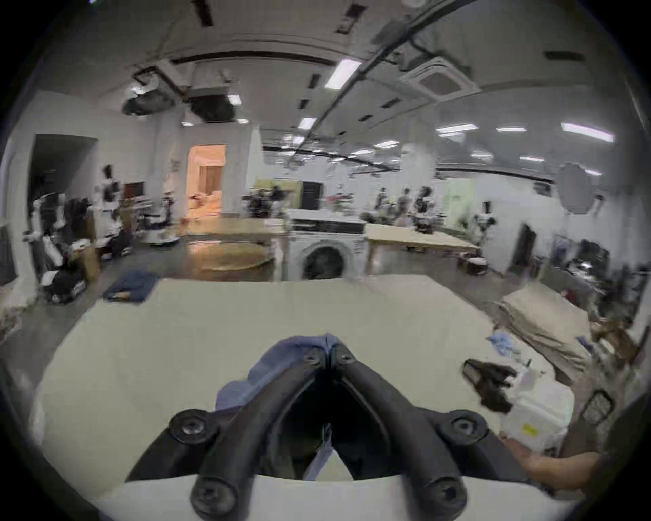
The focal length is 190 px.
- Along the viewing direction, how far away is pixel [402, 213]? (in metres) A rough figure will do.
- Roughly 5.33 metres.
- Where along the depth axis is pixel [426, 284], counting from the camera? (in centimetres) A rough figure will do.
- Approximately 114 centimetres.
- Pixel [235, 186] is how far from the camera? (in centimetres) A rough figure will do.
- Its depth is about 522 centimetres.
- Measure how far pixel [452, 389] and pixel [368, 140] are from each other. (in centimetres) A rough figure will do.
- roughly 981 centimetres
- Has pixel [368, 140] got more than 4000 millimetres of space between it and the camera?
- Yes
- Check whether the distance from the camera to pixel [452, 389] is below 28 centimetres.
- No
